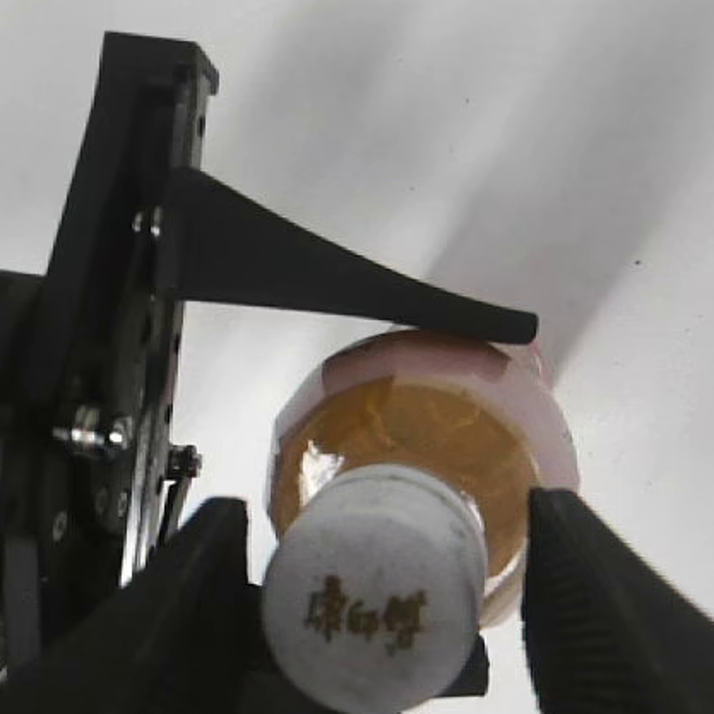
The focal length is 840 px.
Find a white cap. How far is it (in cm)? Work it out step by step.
Pixel: (379, 569)
Opposite edges: (267, 574), (481, 604)
Apparent size = sqrt((481 - 267)^2 + (604 - 574)^2) = 216 px
Real size: about 2.8 cm
Depth = focal length * real size / apparent size = 840 * 2.8 / 216 = 10.9 cm
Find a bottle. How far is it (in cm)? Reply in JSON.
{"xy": [416, 440], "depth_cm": 14.7}
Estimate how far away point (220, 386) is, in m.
0.336
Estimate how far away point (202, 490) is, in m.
0.345
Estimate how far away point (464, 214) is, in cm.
30.7
